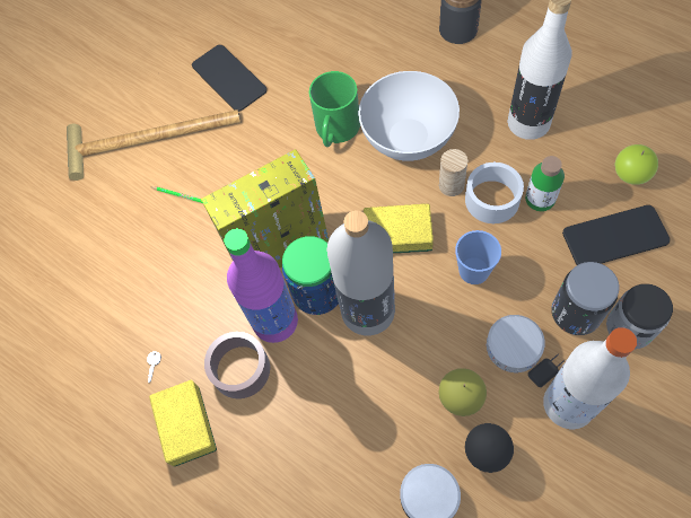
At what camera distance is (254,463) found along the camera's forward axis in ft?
3.596

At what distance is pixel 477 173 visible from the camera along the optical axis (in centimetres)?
122.2

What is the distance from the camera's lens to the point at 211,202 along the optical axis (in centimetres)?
105.1

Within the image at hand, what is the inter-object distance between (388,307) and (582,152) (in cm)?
46.9

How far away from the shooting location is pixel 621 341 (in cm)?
82.5

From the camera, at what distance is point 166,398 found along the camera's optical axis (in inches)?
43.54

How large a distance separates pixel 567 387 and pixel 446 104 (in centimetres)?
56.7

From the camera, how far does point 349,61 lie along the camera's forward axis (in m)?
1.403

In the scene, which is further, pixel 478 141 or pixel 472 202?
pixel 478 141

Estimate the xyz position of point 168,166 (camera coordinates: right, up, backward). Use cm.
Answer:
(-32.5, 17.1, -133.3)

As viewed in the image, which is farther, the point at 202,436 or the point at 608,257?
the point at 608,257

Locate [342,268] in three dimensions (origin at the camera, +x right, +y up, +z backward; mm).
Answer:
(-4, -12, -955)

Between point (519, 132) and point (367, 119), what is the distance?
0.888ft

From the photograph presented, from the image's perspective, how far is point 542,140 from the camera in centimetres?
129.5

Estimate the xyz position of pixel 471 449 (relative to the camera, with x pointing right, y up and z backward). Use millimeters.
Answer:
(177, -269, -1027)

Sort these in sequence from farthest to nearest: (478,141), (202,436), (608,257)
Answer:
(478,141) > (608,257) > (202,436)

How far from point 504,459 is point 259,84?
32.08 inches

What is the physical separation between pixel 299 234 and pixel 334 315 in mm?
145

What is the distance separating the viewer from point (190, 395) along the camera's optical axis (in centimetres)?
110.5

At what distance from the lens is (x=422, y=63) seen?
1387 mm

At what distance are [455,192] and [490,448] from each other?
0.446 meters

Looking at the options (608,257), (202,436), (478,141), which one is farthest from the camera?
(478,141)
